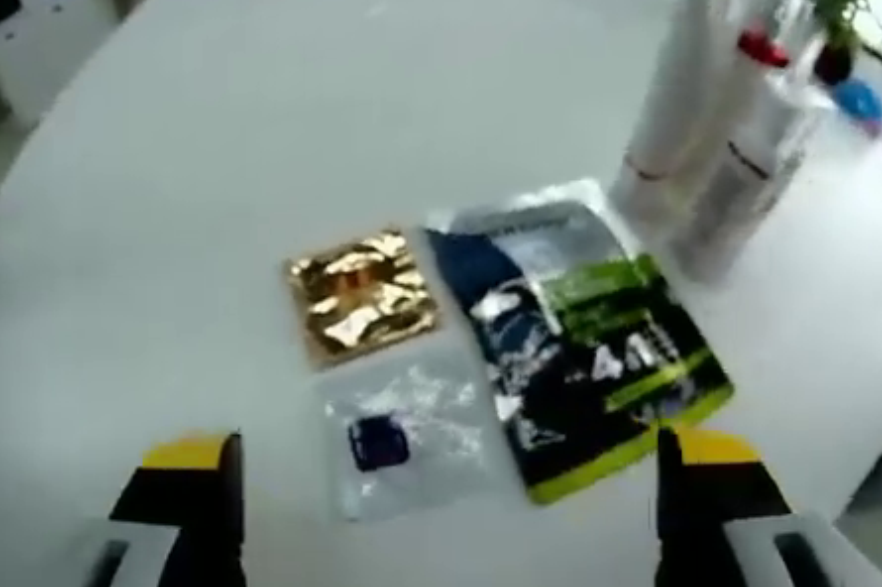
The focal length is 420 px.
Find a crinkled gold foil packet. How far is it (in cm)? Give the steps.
Location: (363, 298)
Opposite edges: (299, 317), (424, 275)
Apparent size = sqrt((424 - 299)^2 + (317 - 275)^2) = 132 px
Real size: about 6.4 cm
Depth = focal length * real size / apparent size = 420 * 6.4 / 132 = 20.4 cm
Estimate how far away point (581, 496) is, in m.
0.143
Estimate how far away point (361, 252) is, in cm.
21.6
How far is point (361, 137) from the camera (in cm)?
27.9
